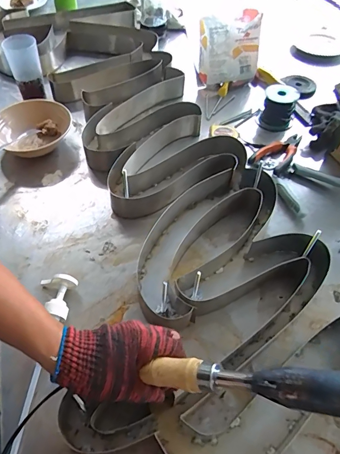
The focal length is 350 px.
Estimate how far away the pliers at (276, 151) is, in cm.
70.8
